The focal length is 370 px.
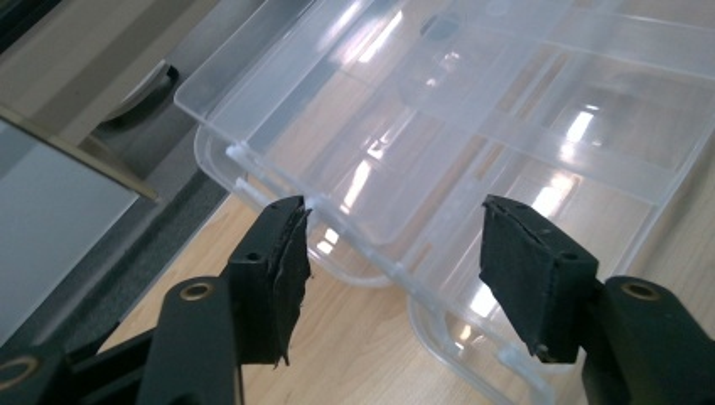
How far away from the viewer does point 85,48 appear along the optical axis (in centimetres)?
103.6

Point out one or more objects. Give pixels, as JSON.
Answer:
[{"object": "clear box", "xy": [471, 127]}]

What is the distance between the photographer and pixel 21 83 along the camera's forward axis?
97.1cm

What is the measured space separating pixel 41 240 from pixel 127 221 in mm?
242

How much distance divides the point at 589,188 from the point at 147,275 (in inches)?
51.58

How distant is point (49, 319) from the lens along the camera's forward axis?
1234 mm

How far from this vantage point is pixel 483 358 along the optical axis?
27.3 cm

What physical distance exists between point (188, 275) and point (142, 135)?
1.454m

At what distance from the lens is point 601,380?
0.064 metres

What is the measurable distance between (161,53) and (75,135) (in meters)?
0.368

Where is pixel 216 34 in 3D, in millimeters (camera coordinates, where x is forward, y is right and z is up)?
(1737, -676, 798)

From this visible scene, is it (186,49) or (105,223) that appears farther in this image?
(186,49)

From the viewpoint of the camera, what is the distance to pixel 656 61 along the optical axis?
33.3 cm

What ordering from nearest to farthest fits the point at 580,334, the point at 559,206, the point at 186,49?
the point at 580,334, the point at 559,206, the point at 186,49

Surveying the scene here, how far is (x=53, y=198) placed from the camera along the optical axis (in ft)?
3.659

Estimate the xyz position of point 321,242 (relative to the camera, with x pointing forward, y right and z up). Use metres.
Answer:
(0.363, -0.037, -0.040)

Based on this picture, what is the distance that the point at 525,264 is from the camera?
0.080 meters

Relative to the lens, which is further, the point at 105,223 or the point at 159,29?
the point at 105,223
